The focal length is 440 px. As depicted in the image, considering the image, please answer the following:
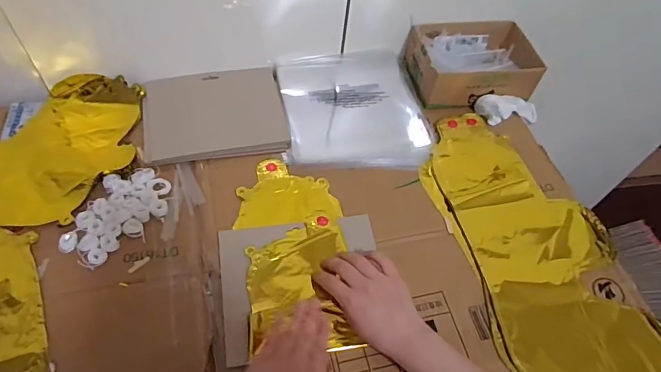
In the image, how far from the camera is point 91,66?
64.3 cm

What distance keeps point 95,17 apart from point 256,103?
0.252m

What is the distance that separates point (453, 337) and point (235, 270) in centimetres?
26.5

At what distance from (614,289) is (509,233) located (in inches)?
5.65

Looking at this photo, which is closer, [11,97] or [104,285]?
[104,285]

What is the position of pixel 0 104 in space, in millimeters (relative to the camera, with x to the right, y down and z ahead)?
(-494, -121, 649)

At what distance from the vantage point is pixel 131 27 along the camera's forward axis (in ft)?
2.048

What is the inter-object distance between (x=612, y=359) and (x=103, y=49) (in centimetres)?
77.5

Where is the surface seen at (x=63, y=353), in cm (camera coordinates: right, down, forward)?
(-27.9, 17.5, 44.9)

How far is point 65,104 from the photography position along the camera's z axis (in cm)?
65.1

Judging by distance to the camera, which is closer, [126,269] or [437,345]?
[437,345]

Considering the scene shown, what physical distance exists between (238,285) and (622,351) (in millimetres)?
453

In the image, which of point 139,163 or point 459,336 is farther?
point 139,163

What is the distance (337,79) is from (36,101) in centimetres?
49.8

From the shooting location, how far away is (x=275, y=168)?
2.016 ft

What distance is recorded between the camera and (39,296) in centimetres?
48.0

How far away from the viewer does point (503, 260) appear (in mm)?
560

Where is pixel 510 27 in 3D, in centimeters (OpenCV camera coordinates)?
(29.9, -26.3, 74.9)

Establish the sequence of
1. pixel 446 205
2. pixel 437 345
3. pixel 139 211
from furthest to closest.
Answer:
1. pixel 446 205
2. pixel 139 211
3. pixel 437 345

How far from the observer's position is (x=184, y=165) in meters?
0.599

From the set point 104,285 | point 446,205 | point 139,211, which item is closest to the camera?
point 104,285

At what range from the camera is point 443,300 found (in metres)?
0.532

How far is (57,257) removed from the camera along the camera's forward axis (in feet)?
1.664
